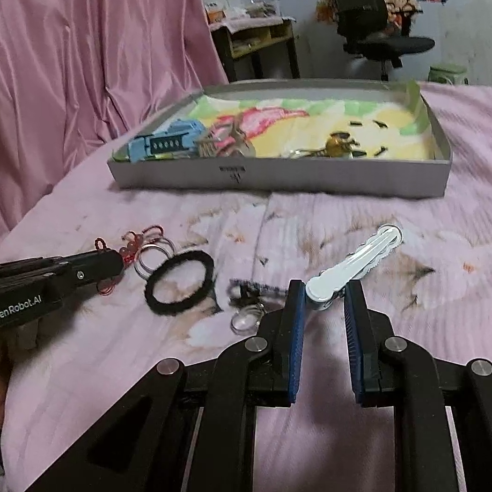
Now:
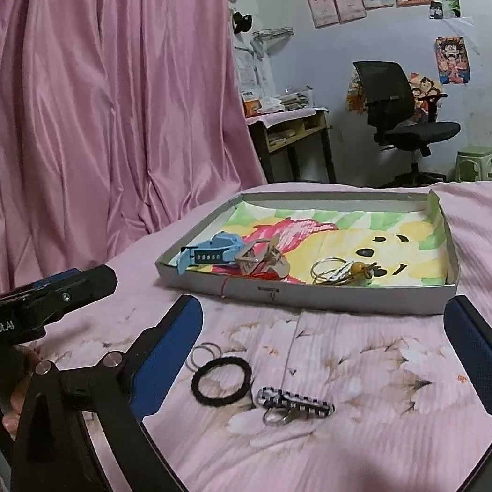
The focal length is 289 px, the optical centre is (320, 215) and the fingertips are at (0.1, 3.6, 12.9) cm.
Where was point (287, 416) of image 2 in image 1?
[260, 319]
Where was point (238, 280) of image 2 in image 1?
[197, 162]
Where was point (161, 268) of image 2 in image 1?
[113, 166]
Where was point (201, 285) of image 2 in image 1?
[156, 178]
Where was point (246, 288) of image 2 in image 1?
[207, 172]
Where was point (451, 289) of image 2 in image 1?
[444, 167]
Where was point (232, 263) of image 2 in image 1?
[192, 150]
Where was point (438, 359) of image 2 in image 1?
[439, 243]
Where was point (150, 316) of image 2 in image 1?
[103, 223]
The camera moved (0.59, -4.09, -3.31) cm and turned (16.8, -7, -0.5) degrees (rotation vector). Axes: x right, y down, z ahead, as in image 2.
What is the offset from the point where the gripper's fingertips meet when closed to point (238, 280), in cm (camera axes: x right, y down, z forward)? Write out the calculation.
Same point in image 1: (197, 162)
Lens distortion: too large to triangulate
Estimated depth: about 27.5 cm
Right of the camera: about -8.2 cm
Down from the camera: about 6.5 cm
Offset = (right, down, depth) - fingertips = (-8.2, 6.5, 27.5) - (0.1, 3.6, 12.9) = (-8.3, 2.9, 14.6) cm
Between the fingers? no
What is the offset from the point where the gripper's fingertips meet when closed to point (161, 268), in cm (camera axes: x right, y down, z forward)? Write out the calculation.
Same point in image 1: (113, 166)
Lens distortion: too large to triangulate
Estimated depth: about 30.6 cm
Right of the camera: about -19.2 cm
Down from the camera: about 6.4 cm
Offset = (right, down, depth) - fingertips = (-19.2, 6.4, 30.6) - (0.1, 3.6, 12.9) = (-19.3, 2.8, 17.7) cm
Between the fingers? no
